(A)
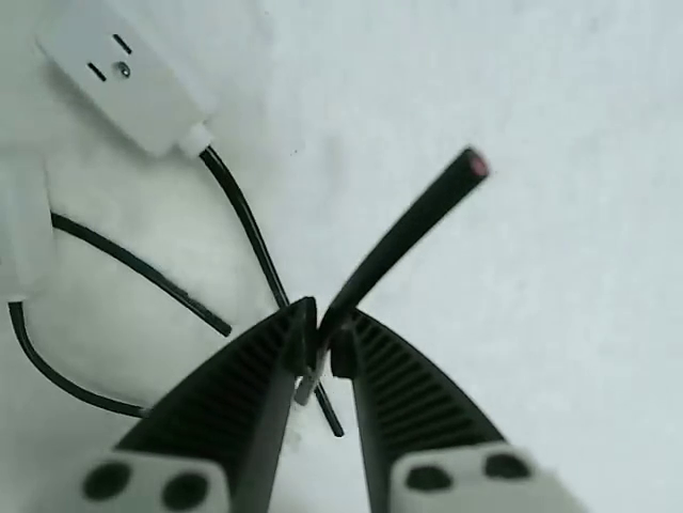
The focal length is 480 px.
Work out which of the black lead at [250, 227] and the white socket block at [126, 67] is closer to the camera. the white socket block
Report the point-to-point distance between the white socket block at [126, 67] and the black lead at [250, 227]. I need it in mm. ~64 millimetres
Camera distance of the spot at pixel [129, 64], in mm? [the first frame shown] Looks like 146 millimetres.
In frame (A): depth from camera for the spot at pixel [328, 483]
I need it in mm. 221 millimetres or so.
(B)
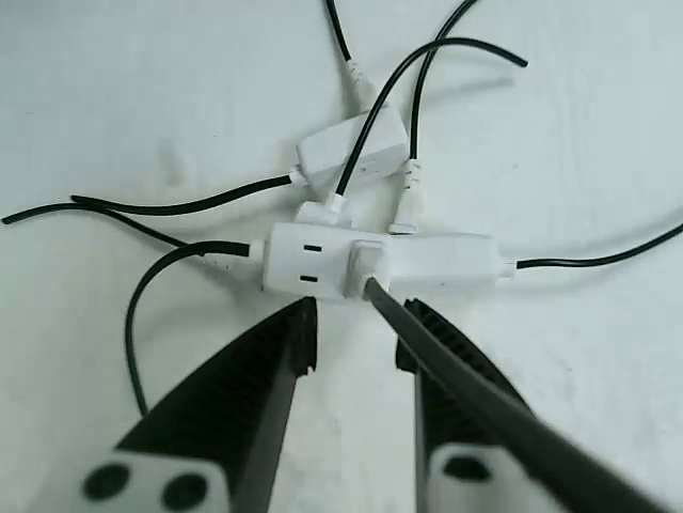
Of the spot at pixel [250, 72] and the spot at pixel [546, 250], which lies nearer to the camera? Should be the spot at pixel [546, 250].
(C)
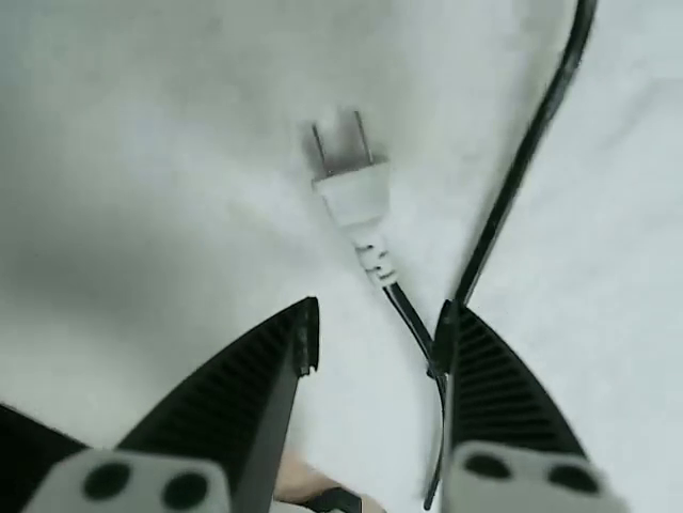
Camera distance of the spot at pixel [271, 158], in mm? Looks like 149 millimetres.
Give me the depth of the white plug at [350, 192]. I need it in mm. 153 millimetres, roughly.
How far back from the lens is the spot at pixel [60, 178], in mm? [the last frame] Somewhere near 153 millimetres.
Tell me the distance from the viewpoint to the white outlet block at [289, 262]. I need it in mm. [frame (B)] I'd estimate 198 millimetres.
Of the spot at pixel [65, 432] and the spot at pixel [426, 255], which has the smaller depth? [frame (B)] the spot at pixel [426, 255]
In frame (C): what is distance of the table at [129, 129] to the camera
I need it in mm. Roughly 146 millimetres from the viewpoint.
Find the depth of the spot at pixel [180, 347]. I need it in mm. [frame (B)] Somewhere near 243 millimetres.
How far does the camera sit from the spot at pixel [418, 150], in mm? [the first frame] Its depth is about 172 millimetres.
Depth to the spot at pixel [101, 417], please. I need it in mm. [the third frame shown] Estimated at 199 millimetres.
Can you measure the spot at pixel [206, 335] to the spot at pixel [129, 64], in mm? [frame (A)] That's roughly 105 millimetres.
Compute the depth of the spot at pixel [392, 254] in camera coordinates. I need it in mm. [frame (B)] Maybe 203 millimetres.
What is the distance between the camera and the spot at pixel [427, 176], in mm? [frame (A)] It's 175 millimetres away.
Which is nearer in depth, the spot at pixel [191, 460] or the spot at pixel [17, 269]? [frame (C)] The closer one is the spot at pixel [191, 460].
